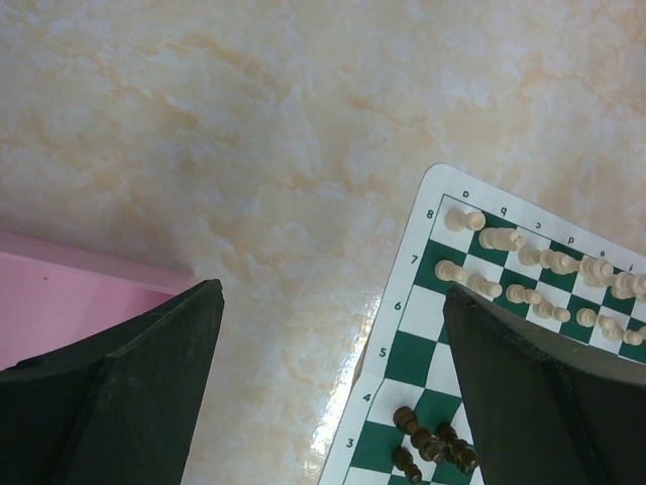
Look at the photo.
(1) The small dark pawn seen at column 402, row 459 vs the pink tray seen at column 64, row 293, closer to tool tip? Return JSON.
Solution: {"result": "pink tray"}
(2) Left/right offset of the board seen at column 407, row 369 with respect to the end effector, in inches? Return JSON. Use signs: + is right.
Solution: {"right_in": 2.4}
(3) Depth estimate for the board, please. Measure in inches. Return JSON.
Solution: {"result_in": 12.0}
